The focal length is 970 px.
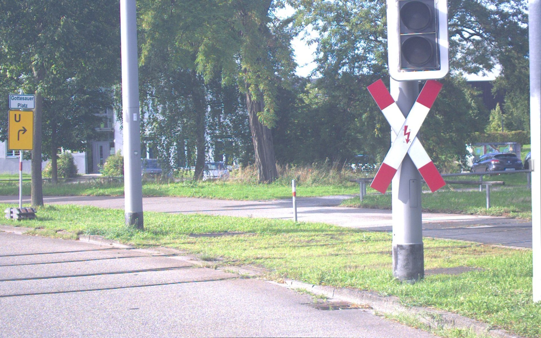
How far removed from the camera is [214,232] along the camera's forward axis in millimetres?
18625

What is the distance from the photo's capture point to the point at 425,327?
8.31 m

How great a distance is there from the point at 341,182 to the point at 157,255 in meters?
17.7

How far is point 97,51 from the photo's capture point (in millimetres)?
22940

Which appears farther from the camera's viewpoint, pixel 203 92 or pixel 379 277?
pixel 203 92

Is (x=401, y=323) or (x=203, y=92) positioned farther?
(x=203, y=92)

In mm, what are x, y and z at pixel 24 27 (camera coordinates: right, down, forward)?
(-5734, -3221, 22700)

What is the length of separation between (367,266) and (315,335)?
4767 millimetres

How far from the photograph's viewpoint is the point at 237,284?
1138 centimetres

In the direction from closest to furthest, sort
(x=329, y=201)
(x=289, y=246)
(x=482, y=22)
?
(x=289, y=246) → (x=329, y=201) → (x=482, y=22)

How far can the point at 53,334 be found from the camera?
27.7ft

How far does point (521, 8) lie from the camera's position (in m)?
38.1

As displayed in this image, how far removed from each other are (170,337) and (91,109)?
30.0 m

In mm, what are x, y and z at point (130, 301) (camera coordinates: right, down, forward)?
(-1448, 1420, 10154)

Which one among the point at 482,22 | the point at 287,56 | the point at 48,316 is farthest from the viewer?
the point at 482,22

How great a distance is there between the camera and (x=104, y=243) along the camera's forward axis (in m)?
17.3

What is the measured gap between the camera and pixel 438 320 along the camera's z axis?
27.2ft

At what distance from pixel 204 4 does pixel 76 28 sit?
18.2 ft

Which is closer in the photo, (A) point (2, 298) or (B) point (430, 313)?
(B) point (430, 313)

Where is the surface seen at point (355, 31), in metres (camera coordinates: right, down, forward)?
(3.35, -5.13, 37.30)

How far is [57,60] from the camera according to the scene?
22112mm

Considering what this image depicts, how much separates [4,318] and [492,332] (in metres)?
4.61

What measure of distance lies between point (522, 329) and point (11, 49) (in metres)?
17.1
